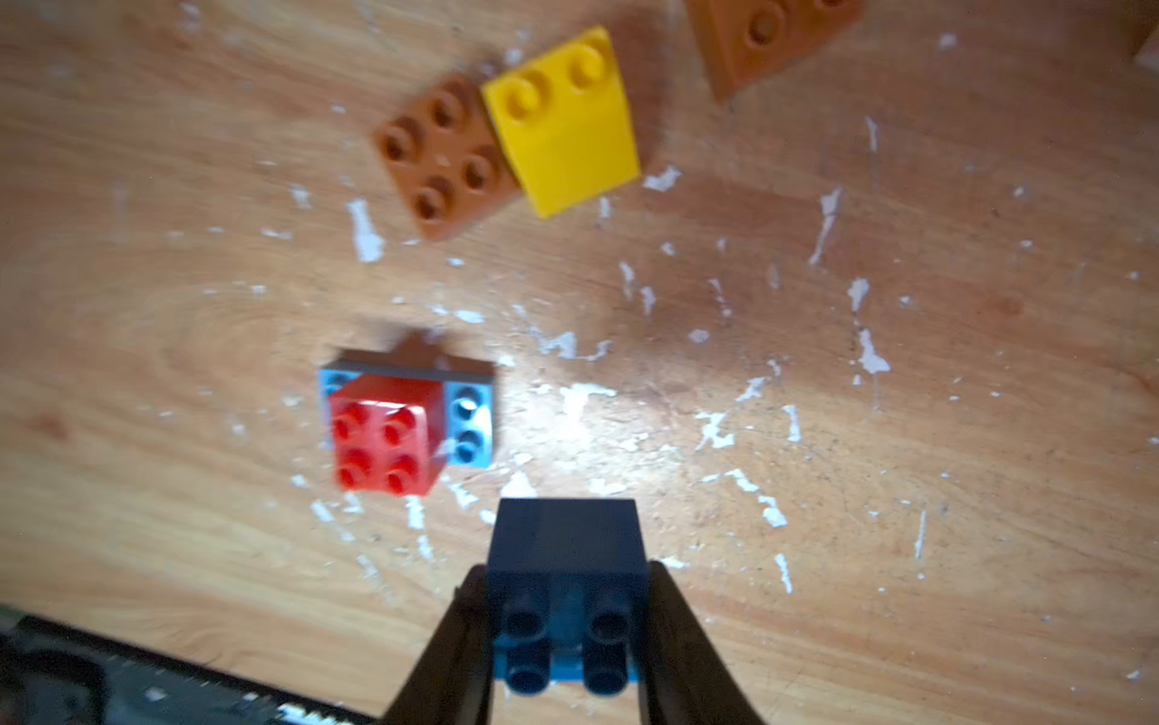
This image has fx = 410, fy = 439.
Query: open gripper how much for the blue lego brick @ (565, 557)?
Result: Approx. 31 mm.
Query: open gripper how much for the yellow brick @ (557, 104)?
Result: Approx. 33 mm.
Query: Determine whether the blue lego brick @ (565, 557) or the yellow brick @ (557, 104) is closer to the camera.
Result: The blue lego brick.
